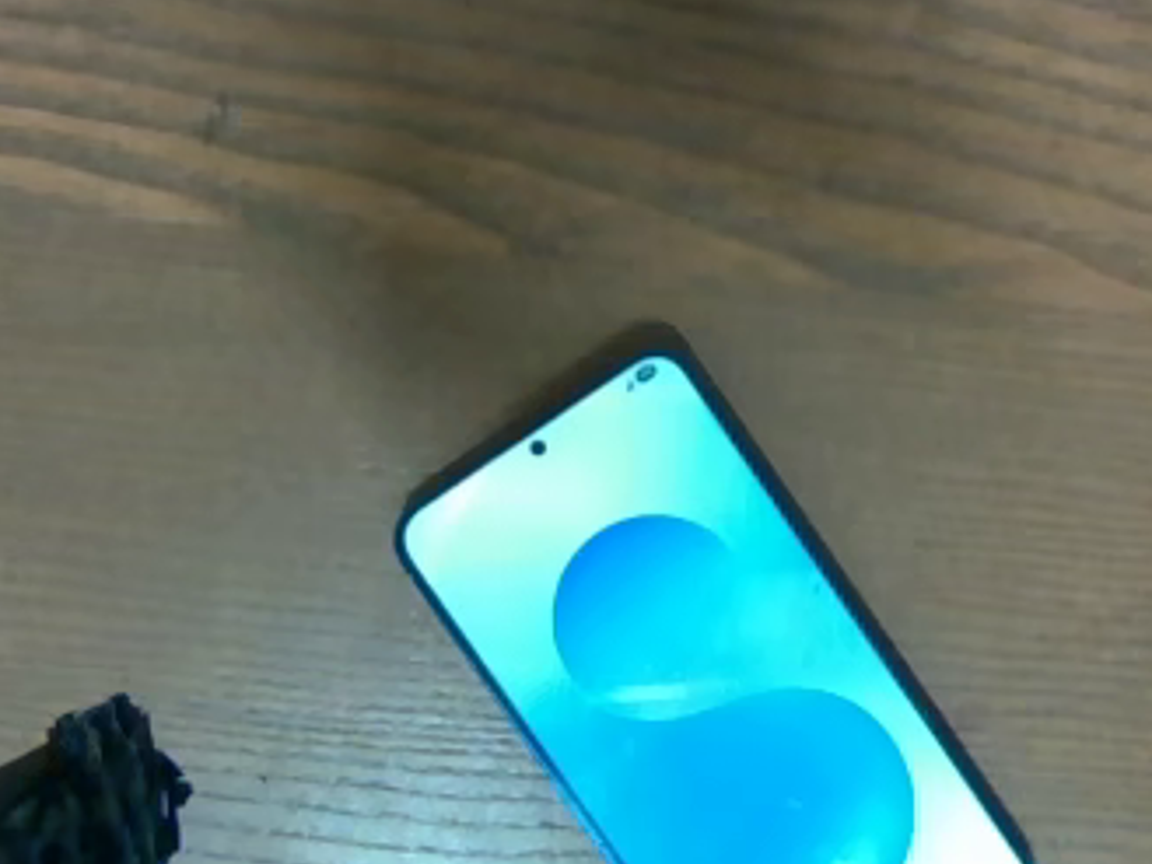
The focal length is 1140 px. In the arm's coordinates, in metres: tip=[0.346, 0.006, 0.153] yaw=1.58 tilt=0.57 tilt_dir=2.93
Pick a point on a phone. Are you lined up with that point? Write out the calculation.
Phone: at (614, 557)
Going straight down, the gripper lands at: (597, 624)
Offset right in the picture: about 0.003 m
Offset up in the picture: about 0.014 m
Picture right, in the arm's axes = (cos(yaw), sin(yaw)) = (cos(1.58), sin(1.58)) = (-0.009, 1.000)
Picture up, in the arm's axes = (-sin(yaw), cos(yaw)) = (-1.000, -0.009)
Move = offset right * picture right + offset up * picture up = 0.003 * (-0.009, 1.000) + 0.014 * (-1.000, -0.009) = (-0.014, 0.003) m
New position = tip + move = (0.346, 0.006) + (-0.014, 0.003) = (0.332, 0.009) m
Distance to move = sqrt((-0.014)^2 + 0.003^2) = 0.014 m
Lined up (within 0.02 m)? 0.014 < 0.02, so yes
